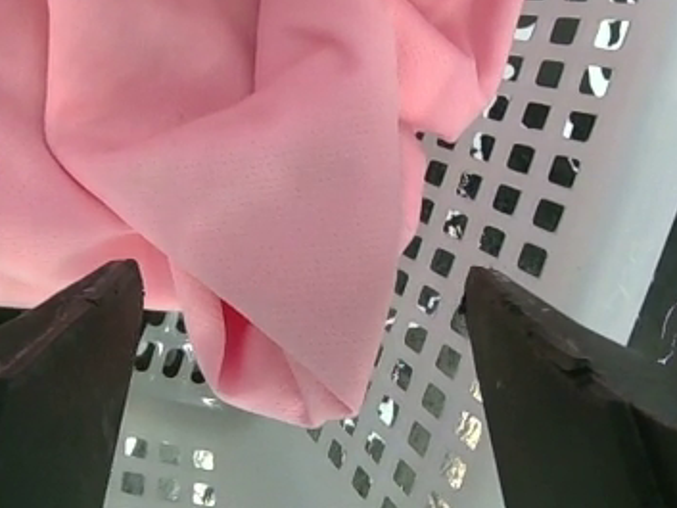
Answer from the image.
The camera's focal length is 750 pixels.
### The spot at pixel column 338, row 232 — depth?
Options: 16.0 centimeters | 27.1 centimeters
16.0 centimeters

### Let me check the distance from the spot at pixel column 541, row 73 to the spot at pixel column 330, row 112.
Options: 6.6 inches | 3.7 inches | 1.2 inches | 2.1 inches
2.1 inches

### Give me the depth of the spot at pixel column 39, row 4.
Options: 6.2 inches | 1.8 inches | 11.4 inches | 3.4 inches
6.2 inches

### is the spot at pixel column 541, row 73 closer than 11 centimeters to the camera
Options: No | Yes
No

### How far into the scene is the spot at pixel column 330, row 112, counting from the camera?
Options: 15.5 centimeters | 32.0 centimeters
15.5 centimeters

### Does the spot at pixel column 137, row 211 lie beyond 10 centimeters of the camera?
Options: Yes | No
Yes

